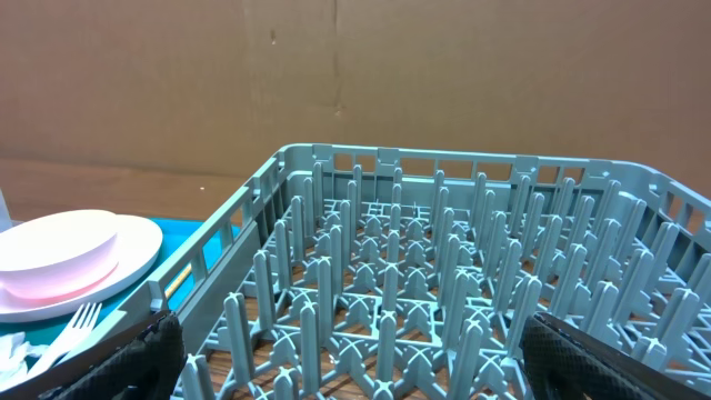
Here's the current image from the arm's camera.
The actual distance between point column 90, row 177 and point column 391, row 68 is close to 58.5 cm.
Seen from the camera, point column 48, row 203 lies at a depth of 56.8 cm.
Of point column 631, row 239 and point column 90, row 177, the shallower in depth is point column 631, row 239.
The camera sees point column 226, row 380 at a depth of 26.5 cm.
